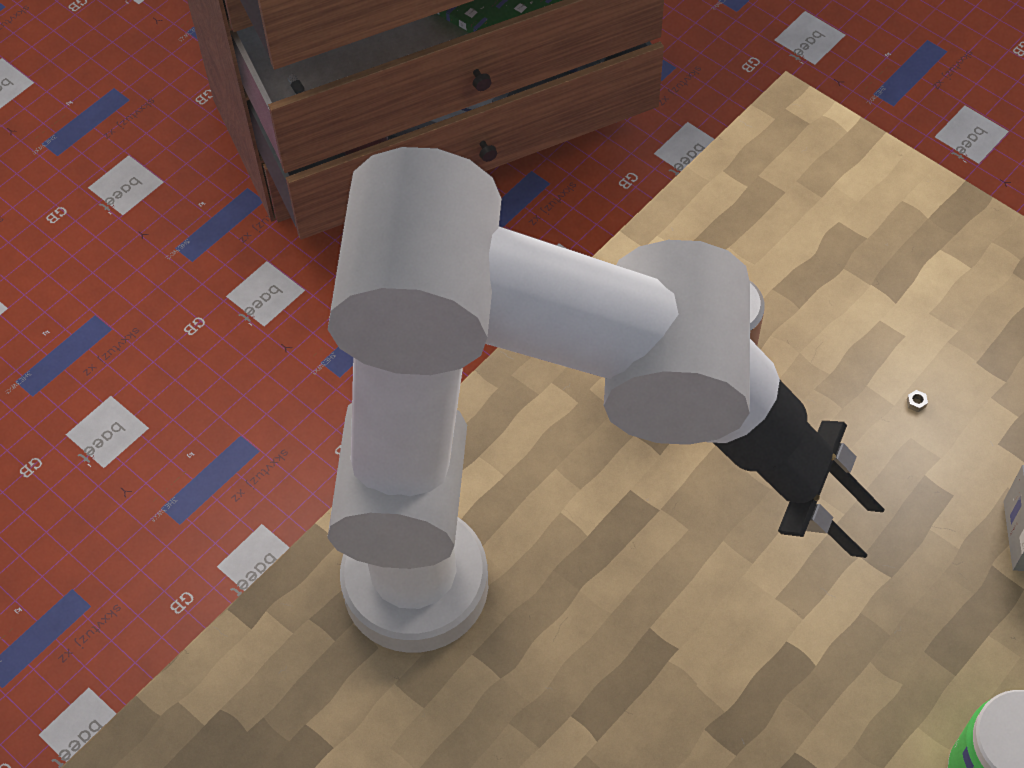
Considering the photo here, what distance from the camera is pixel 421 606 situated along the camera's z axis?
4.459ft

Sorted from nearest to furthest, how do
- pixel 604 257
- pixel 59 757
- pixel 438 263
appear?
pixel 438 263, pixel 604 257, pixel 59 757

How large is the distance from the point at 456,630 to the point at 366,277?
49.9cm

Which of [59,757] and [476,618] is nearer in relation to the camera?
[476,618]

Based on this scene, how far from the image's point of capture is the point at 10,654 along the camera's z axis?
2.320 metres

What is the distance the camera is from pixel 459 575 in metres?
1.376

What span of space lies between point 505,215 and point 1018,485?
142.5 cm

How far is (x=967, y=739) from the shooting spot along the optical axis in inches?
49.36

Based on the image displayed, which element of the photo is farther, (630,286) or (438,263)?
(630,286)

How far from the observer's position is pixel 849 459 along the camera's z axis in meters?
1.218

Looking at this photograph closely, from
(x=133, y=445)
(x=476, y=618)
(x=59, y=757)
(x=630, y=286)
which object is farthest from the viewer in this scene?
(x=133, y=445)

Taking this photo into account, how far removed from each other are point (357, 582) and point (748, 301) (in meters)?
0.450

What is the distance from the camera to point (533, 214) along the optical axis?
270.0cm

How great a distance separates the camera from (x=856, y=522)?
1.433 metres

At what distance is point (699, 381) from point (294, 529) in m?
1.454

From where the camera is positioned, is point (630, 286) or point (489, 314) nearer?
point (489, 314)

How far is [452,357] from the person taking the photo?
0.990m

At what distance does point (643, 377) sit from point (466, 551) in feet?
1.288

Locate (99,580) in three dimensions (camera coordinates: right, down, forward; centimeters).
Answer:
(-59.3, 28.3, 237.6)

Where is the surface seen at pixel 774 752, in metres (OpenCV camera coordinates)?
(0.211, 0.296, 1.329)

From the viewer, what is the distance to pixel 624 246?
1590 millimetres

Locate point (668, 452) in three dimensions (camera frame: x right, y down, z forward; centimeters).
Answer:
(14.0, 6.1, 147.2)

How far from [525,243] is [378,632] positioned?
1.530 ft
